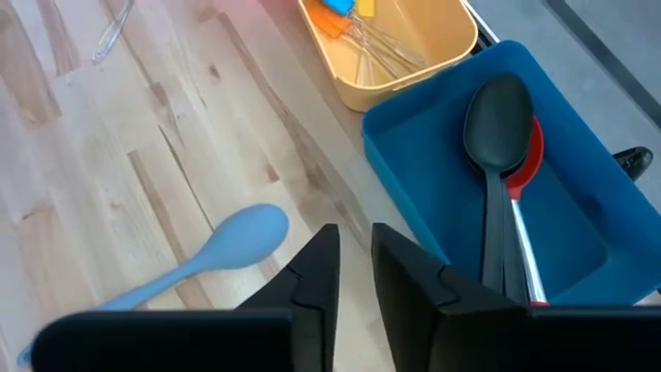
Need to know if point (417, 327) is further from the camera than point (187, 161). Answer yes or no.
no
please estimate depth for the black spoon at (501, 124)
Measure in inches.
13.2
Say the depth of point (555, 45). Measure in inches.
55.7
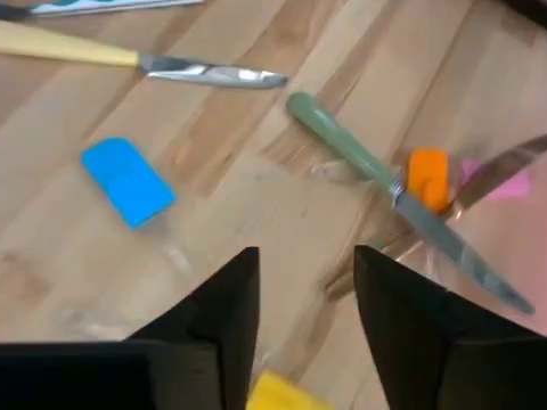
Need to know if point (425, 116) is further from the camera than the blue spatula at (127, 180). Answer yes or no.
yes
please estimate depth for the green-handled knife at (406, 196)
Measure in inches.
10.0
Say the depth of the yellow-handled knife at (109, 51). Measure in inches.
9.9
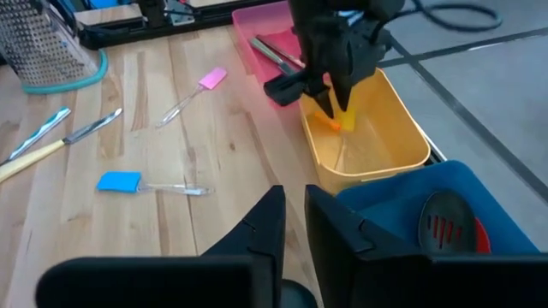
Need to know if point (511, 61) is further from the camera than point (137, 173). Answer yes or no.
yes
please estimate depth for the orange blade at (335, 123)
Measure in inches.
18.7
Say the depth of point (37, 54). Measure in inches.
19.4
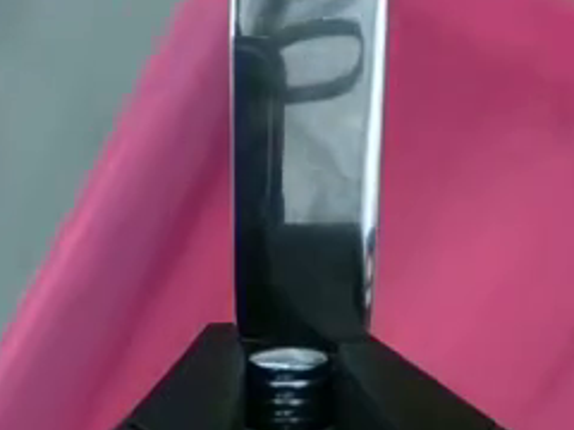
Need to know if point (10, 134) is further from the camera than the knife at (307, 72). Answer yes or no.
yes
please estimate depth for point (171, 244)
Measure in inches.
11.0
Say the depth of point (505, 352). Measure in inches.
9.7
